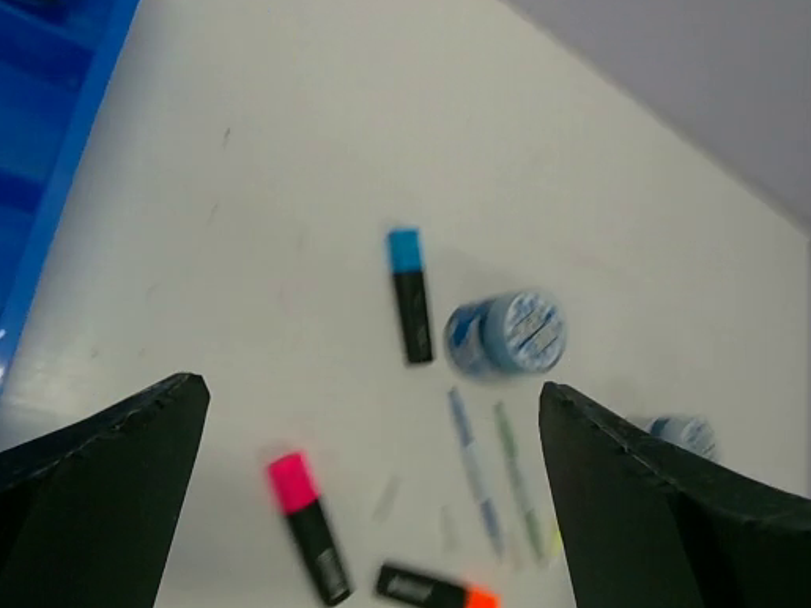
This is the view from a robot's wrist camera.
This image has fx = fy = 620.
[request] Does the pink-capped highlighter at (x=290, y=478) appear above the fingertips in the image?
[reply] No.
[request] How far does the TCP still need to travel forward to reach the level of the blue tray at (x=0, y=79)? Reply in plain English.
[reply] 0.248 metres along the approach axis.
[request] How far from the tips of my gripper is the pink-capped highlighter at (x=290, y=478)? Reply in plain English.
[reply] It measures 0.272 metres.
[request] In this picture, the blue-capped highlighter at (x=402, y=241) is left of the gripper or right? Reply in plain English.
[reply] right
